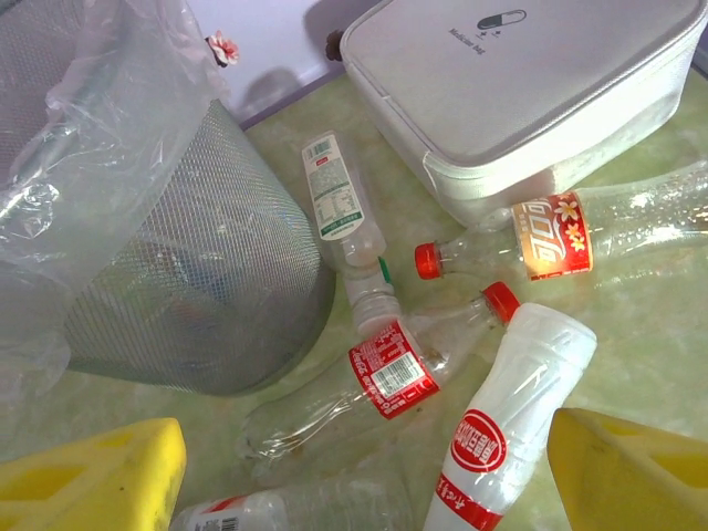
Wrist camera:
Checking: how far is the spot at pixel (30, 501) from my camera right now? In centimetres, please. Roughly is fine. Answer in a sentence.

The spot at pixel (30, 501) appears at a camera distance of 6 centimetres.

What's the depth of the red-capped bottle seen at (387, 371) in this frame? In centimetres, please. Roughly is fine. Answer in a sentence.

The red-capped bottle seen at (387, 371) appears at a camera distance of 31 centimetres.

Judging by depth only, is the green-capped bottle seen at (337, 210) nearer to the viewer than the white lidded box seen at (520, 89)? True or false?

false

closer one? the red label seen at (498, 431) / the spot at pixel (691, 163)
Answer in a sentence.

Between the red label seen at (498, 431) and the spot at pixel (691, 163), the lens is nearest to the red label seen at (498, 431).

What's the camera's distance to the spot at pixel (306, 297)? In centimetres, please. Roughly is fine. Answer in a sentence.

The spot at pixel (306, 297) has a depth from the camera of 38 centimetres.

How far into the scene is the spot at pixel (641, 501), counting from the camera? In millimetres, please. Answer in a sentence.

From the lens, the spot at pixel (641, 501) is about 64 millimetres away.

